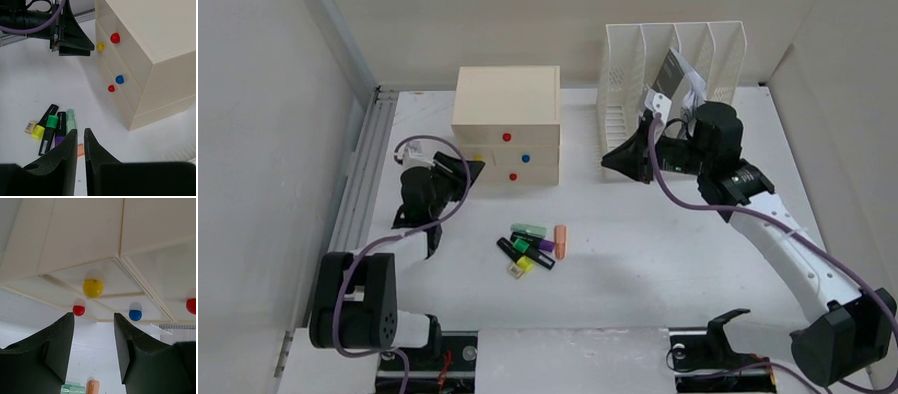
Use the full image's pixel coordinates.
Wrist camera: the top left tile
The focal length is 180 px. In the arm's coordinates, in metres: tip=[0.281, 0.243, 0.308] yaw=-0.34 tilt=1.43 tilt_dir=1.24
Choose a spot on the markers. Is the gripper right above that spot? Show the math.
Markers: at (54, 128)
Spot straight below the gripper: (90, 186)
Gap right in the picture ≈ -0.088 m
Gap up in the picture ≈ 0.134 m
Picture right, in the arm's axes = (cos(yaw), sin(yaw)) = (cos(-0.34), sin(-0.34)) = (0.943, -0.333)
Picture up, in the arm's axes = (-sin(yaw), cos(yaw)) = (0.333, 0.943)
Move = gap right · picture right + gap up · picture up = -0.088 · (0.943, -0.333) + 0.134 · (0.333, 0.943) = (-0.038, 0.156) m
New position = tip + move = (0.281, 0.243) + (-0.038, 0.156) = (0.243, 0.399) m
Distance to move = √((-0.038)² + 0.156²) = 0.161 m
Lined up (within 0.02 m)? 0.161 ≥ 0.02, so no
